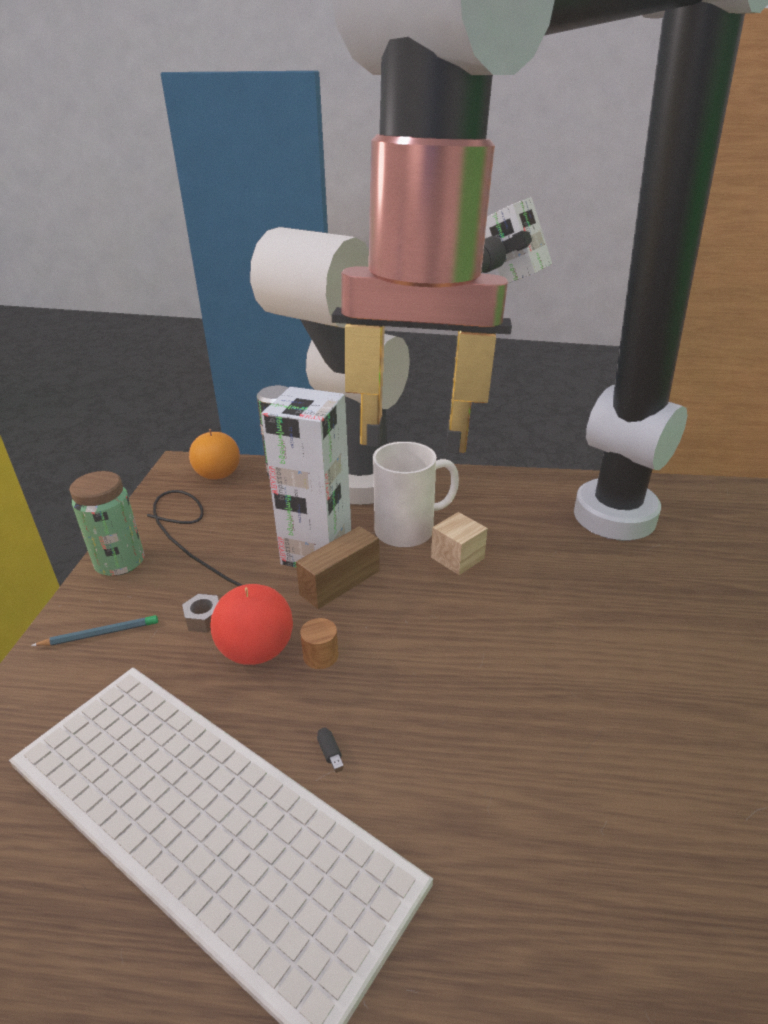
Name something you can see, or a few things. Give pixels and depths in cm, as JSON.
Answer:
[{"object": "box", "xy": [307, 470], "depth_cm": 70.9}, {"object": "block", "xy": [338, 567], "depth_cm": 73.1}]

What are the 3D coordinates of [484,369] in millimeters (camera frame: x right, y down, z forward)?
(68, -96, 435)

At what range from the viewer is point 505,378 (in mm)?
3554

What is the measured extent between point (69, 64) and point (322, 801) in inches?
181.95

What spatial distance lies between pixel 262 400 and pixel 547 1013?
0.730 meters

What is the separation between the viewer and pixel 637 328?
0.693 m

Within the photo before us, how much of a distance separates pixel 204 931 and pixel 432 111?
54.1 centimetres

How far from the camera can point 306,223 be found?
2188 millimetres

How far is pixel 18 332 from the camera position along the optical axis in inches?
167.15

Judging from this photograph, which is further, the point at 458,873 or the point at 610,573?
the point at 610,573

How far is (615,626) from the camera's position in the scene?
0.712 m

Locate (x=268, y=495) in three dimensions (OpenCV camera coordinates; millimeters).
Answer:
(-168, -24, 935)

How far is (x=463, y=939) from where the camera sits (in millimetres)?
459

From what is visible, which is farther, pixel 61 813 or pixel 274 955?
pixel 61 813

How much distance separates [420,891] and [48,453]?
293.3 cm

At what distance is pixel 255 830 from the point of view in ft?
1.666

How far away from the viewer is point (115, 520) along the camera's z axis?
2.447ft

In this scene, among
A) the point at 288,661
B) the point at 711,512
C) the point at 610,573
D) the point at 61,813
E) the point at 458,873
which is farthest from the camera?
the point at 711,512
